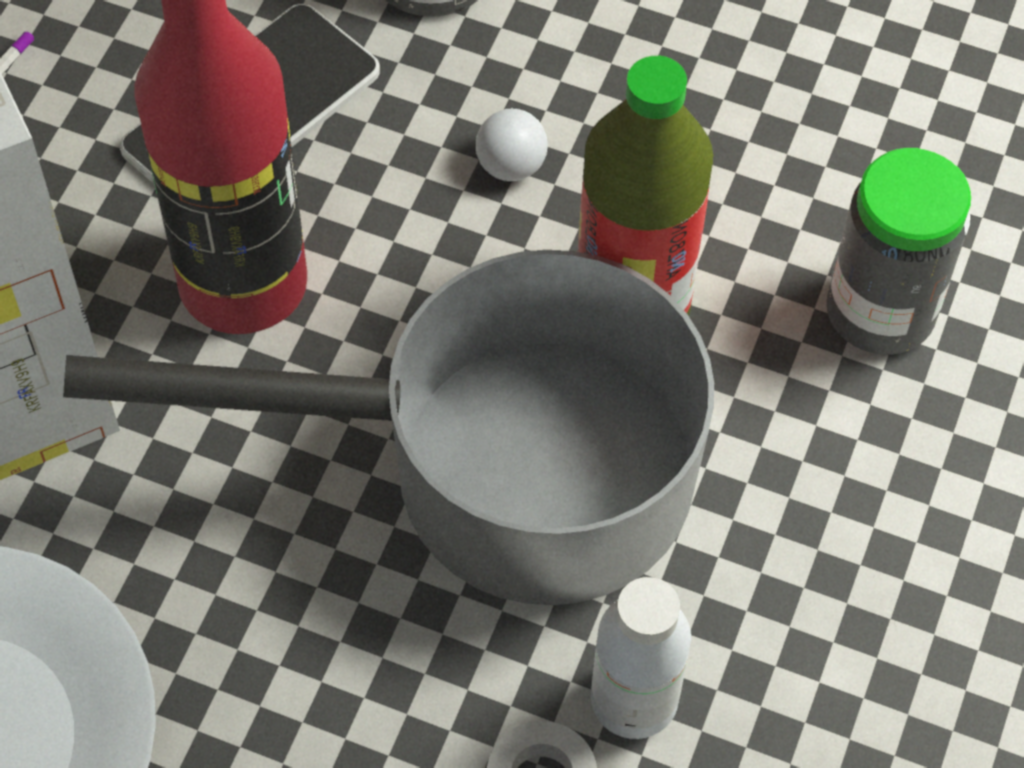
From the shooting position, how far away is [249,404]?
3.785ft

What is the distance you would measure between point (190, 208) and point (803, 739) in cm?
42.7

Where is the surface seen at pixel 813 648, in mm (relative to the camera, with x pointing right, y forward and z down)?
(162, 1198, 142)

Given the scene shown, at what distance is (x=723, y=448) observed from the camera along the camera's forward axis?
125.7 cm

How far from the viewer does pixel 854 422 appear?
4.155 ft

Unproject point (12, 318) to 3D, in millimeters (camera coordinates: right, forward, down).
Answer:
(-251, 1121, -33)

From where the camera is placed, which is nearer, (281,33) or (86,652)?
(86,652)

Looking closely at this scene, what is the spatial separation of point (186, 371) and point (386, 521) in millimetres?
154

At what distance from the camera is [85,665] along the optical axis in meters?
1.179

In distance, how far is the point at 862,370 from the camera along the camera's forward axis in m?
1.283

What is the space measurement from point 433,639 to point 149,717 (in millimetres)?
156

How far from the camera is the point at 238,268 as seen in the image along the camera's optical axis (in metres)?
1.230

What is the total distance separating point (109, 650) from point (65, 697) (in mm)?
34

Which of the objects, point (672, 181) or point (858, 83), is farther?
point (858, 83)

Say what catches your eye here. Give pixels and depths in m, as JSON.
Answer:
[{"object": "bottle", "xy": [648, 181], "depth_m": 1.149}, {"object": "ball", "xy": [511, 144], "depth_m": 1.311}]

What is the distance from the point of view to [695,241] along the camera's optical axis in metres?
1.213

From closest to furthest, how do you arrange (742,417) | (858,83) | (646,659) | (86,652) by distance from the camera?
(646,659), (86,652), (742,417), (858,83)

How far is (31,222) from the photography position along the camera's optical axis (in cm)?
106.4
